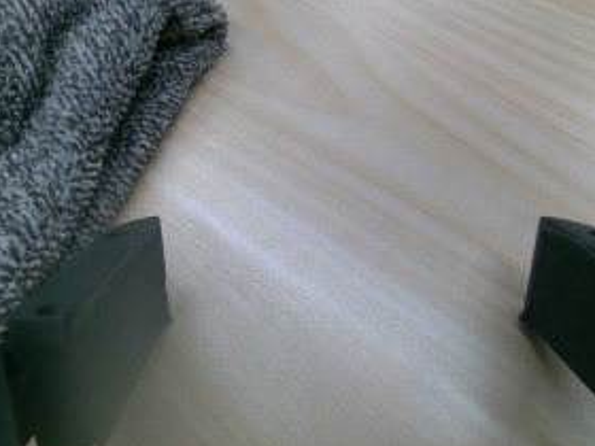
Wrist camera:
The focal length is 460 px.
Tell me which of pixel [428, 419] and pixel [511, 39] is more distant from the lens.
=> Pixel [511, 39]
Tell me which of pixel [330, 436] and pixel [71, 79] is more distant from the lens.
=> Pixel [71, 79]
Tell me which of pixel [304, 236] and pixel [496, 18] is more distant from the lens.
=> Pixel [496, 18]
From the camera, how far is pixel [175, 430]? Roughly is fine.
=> Around 9 centimeters
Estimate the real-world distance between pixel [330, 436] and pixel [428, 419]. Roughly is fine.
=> Around 2 centimeters
